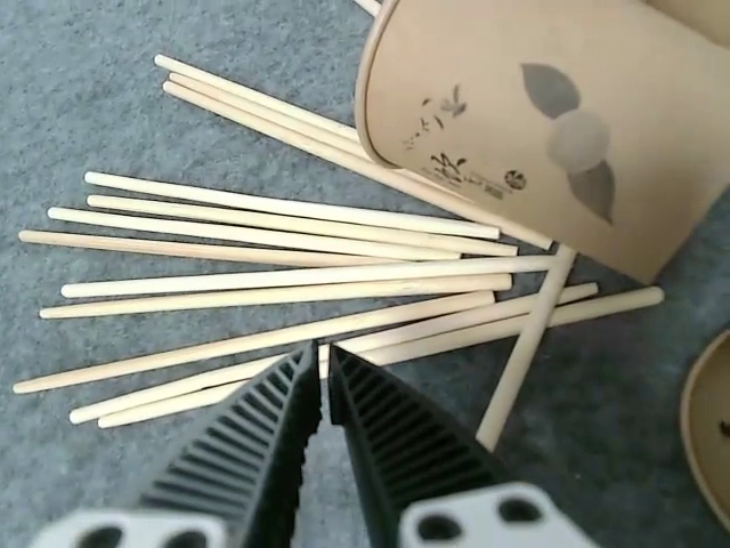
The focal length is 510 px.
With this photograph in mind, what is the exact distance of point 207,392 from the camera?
181 millimetres

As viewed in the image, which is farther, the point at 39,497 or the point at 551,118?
the point at 39,497

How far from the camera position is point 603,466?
13.9 centimetres

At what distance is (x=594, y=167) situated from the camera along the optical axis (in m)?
0.11

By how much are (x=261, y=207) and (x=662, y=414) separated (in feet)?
0.49

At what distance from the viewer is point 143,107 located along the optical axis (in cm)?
24.9

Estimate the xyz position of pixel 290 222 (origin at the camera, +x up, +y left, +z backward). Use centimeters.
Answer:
(2.0, 2.8, -19.6)

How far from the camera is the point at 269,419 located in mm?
99

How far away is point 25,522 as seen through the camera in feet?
0.61

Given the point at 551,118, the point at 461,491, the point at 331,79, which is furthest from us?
the point at 331,79

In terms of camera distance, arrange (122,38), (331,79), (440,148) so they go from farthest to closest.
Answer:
(122,38) > (331,79) > (440,148)

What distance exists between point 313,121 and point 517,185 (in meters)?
0.11

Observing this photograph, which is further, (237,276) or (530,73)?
(237,276)

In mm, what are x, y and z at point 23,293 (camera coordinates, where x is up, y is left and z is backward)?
(-9, 151, -229)

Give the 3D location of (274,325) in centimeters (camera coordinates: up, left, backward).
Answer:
(-1.9, 3.2, -18.4)

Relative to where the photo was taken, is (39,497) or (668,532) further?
(39,497)

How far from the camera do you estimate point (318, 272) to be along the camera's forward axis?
7.20 inches

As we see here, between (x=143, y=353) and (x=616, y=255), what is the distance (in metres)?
0.17

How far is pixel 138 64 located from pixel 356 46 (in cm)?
11.9

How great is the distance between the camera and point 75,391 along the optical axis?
0.660 feet

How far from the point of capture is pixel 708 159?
10.3 centimetres

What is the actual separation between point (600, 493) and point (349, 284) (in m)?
0.10
